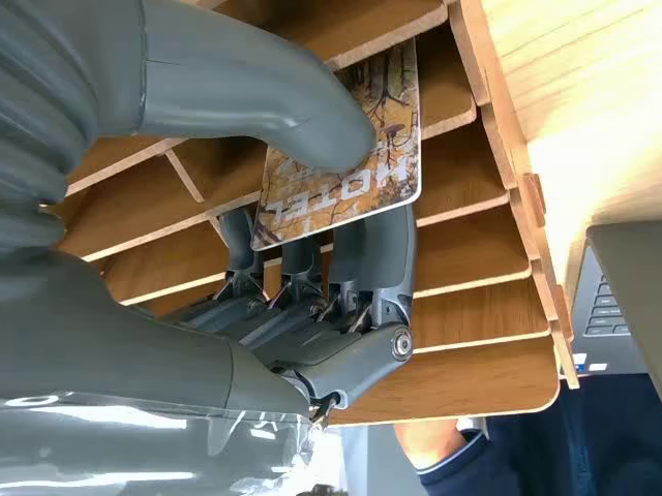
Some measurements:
Is the point at column 438, row 321 more than 30 centimeters from where the picture was taken? -> No
From this vantage point, how far off is the point at column 489, row 367? [centimeters] Digits only. -> 19.5
How far from the camera would you say the point at column 478, row 306 is? [centimeters] Digits only. -> 17.9
14 centimeters — is the point at column 463, row 367 closer than that to the camera? -> No
